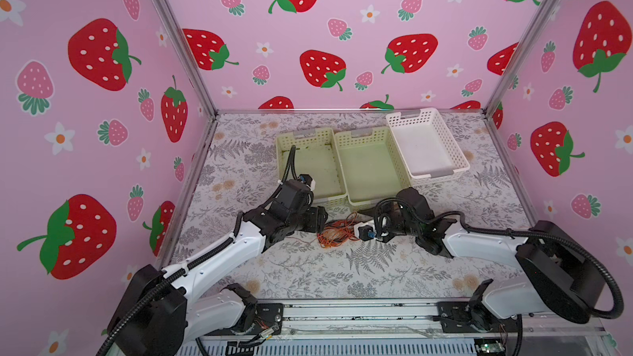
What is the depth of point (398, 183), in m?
1.007
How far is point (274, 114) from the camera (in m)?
1.234
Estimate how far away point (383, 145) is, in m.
1.109
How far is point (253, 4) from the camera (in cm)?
93.0
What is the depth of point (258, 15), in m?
0.958
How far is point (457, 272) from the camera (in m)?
0.832
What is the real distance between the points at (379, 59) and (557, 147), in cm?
64.2
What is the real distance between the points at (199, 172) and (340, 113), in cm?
59.1
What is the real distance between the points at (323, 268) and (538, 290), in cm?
53.5
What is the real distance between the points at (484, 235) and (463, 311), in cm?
33.6
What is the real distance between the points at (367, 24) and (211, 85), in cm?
65.0
